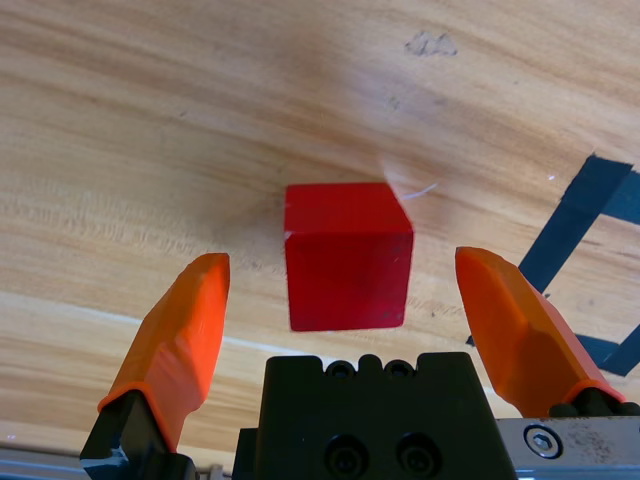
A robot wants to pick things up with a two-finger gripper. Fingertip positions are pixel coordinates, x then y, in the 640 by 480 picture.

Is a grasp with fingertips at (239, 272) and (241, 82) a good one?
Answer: No

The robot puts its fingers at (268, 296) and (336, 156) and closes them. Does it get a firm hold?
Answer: Yes

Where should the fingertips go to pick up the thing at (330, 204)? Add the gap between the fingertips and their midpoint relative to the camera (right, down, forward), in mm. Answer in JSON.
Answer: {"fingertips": [[259, 241], [419, 237]], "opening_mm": 62, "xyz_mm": [8, -1, 151]}

